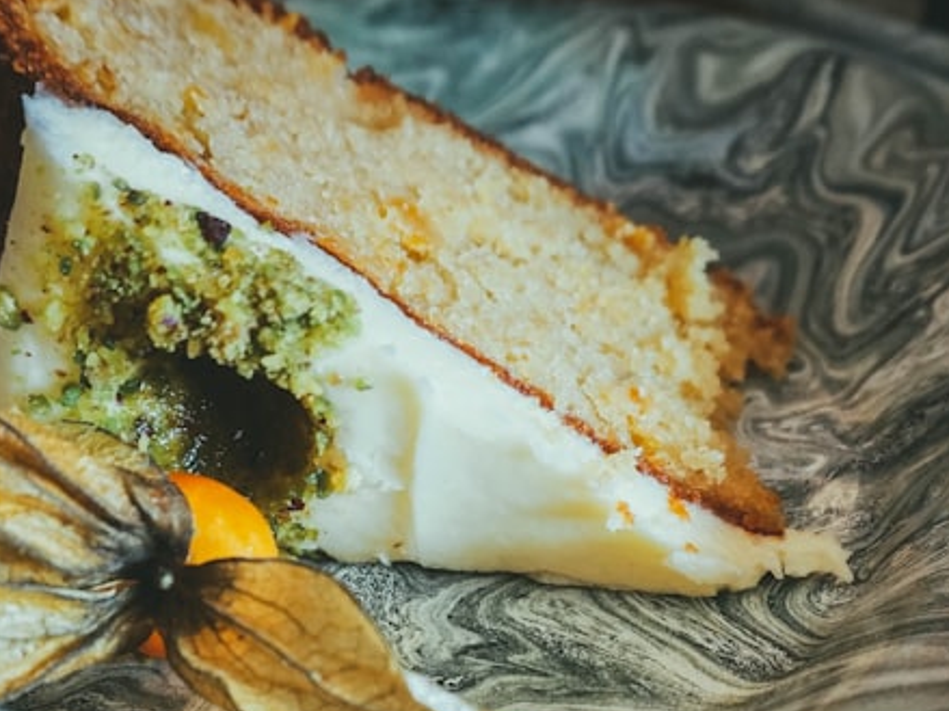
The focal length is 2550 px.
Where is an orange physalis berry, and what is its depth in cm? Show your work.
Pixel: (217, 530)
Endpoints: (163, 660), (234, 489)
Span in the image = √((234 − 163)² + (660 − 489)²) = 185 px
Real span ≈ 1.8 cm
Depth = focal length × real span / span in the image = 2550 × 1.8 / 185 = 24.8 cm
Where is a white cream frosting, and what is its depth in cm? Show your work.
Pixel: (403, 413)
Endpoints: (20, 199), (844, 575)
Span in the image = √((844 − 20)² + (575 − 199)²) = 906 px
Real span ≈ 9.0 cm
Depth = focal length × real span / span in the image = 2550 × 9.0 / 906 = 25.3 cm
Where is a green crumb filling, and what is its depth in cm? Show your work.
Pixel: (191, 346)
Endpoints: (61, 234), (329, 472)
Span in the image = √((329 − 61)² + (472 − 234)²) = 358 px
Real span ≈ 3.5 cm
Depth = focal length × real span / span in the image = 2550 × 3.5 / 358 = 24.9 cm
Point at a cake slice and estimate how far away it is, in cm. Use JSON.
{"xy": [338, 292], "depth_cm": 25.1}
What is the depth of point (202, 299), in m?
0.25
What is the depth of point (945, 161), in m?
0.30
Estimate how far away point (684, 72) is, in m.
0.33
